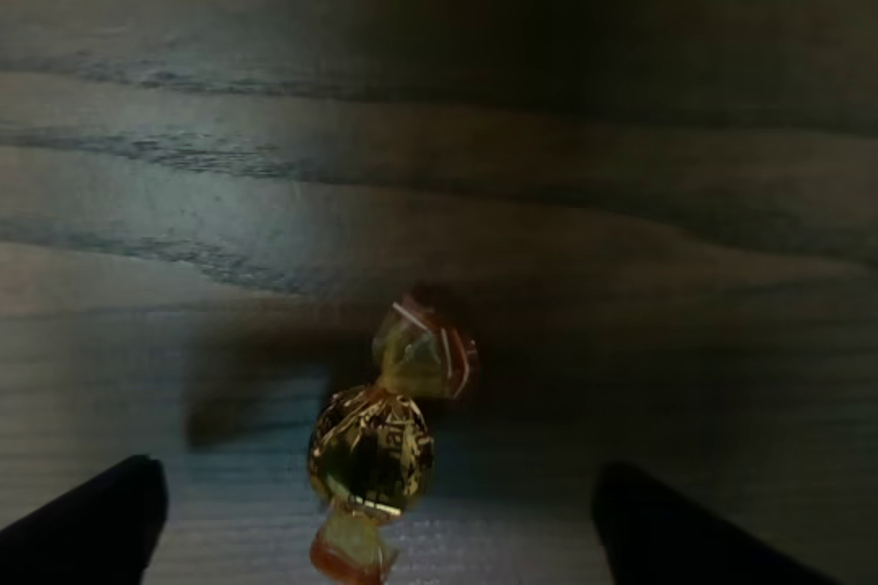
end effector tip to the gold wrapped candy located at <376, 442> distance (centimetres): 1
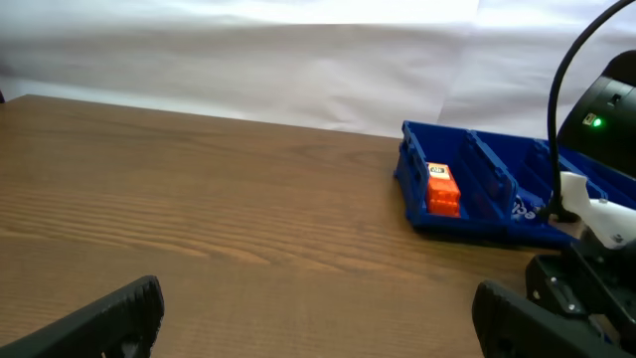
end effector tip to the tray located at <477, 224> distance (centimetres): 33
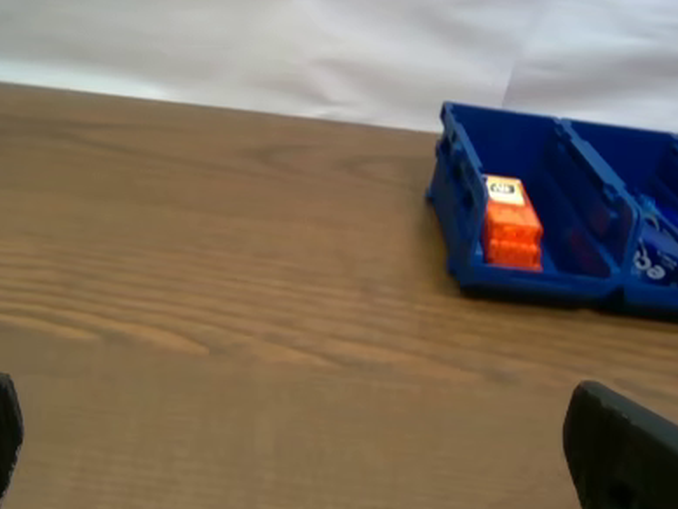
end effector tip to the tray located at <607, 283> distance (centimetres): 34
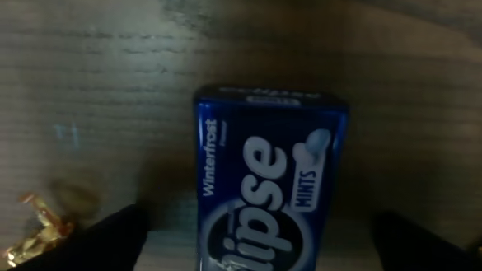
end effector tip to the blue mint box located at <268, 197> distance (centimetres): 3
